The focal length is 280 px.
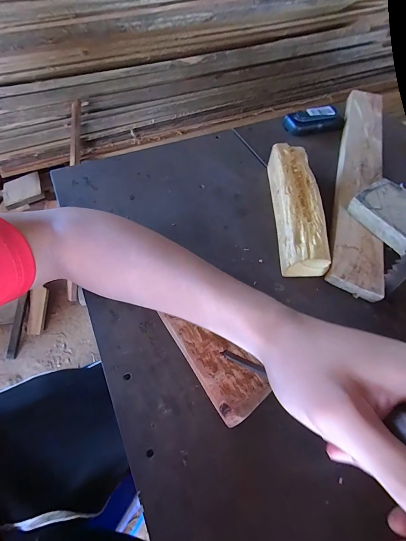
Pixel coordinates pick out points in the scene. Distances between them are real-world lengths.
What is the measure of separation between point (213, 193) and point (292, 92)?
1178mm

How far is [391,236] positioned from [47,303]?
3.622 ft

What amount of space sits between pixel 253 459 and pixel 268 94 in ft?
4.702

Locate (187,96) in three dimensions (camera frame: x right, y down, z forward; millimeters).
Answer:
(-69, -750, 1215)

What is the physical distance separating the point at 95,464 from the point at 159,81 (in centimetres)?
131.6

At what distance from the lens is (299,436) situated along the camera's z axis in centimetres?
25.3

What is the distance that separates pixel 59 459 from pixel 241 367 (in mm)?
284

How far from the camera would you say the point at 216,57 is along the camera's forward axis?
114.2 centimetres

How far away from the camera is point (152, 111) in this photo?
46.38 inches

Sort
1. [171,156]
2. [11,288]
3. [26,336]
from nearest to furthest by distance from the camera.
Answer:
[11,288] → [171,156] → [26,336]

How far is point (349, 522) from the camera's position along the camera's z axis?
225mm

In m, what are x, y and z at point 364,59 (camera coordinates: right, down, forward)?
(0.765, -0.998, 1.333)

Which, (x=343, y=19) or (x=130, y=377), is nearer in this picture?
(x=130, y=377)

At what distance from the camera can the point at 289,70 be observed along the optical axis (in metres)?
1.299

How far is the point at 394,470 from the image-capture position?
0.111m

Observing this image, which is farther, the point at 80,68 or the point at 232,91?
the point at 232,91

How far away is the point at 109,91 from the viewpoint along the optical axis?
3.756 ft

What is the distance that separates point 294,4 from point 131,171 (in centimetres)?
124.6

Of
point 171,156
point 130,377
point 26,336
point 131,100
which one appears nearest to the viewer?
point 130,377

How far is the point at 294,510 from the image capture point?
228 mm

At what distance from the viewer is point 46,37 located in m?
1.011

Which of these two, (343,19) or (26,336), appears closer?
(26,336)

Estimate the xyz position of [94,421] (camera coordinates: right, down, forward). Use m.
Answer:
(-0.151, 0.209, 0.391)
